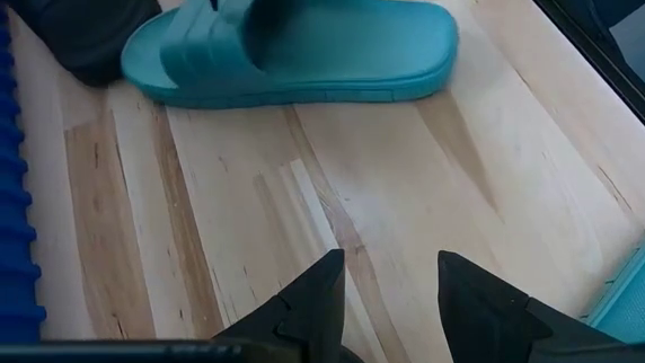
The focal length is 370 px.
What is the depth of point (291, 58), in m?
0.28
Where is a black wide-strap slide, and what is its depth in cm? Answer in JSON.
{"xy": [84, 27], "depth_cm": 30.4}
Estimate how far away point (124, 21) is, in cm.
30.2
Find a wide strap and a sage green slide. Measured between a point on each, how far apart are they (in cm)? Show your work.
Wide strap: pixel (206, 61), depth ~ 25.8 cm
Sage green slide: pixel (264, 51), depth ~ 27.5 cm
Offset across the image ~ 3.9 cm
Depth offset = 27.5 - 25.8 = 1.7 cm
Straight-line distance = sqrt(offset across the image**2 + depth offset**2) = sqrt(3.9**2 + 1.7**2) = 4.3 cm
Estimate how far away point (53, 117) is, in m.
0.31
